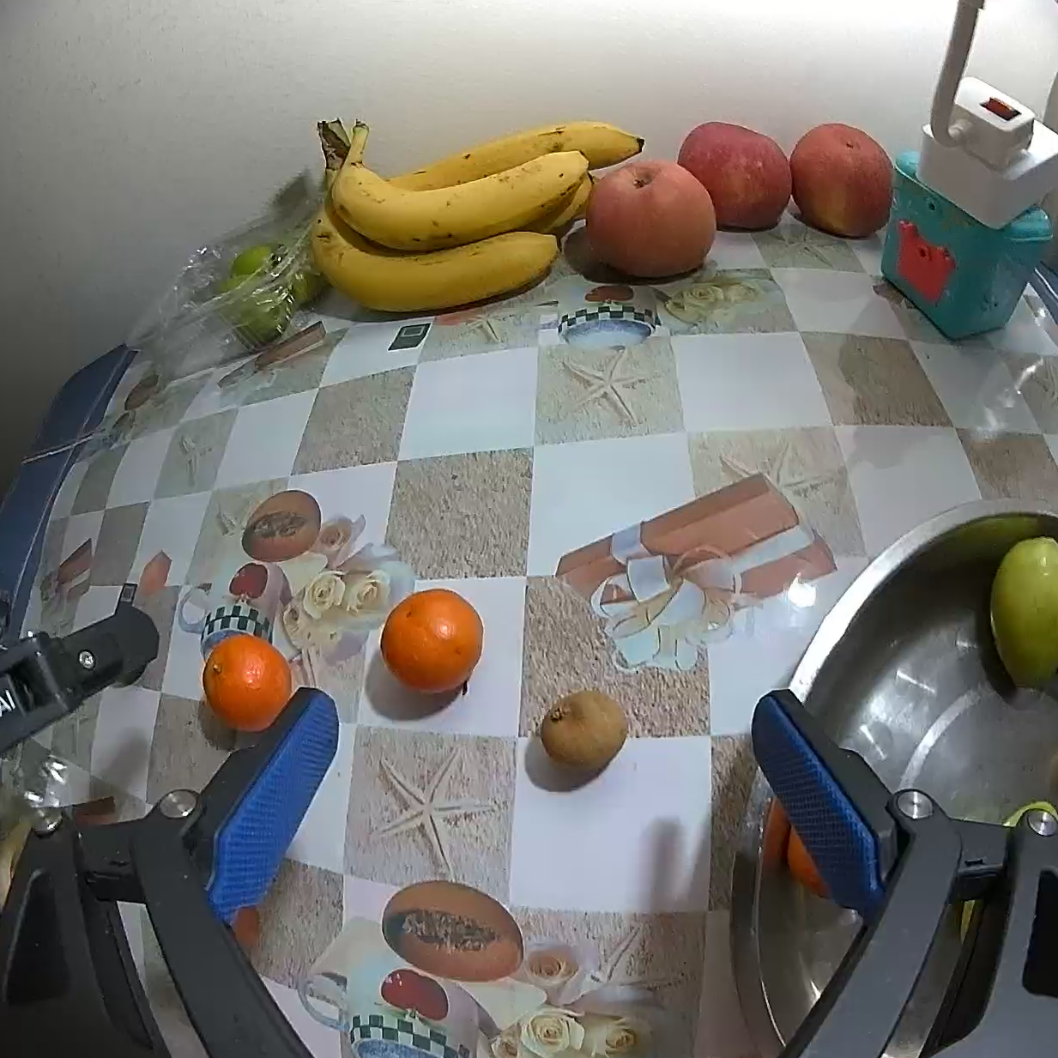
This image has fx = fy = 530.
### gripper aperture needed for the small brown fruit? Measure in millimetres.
~27 millimetres

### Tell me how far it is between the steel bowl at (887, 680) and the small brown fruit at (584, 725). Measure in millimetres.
~108 millimetres

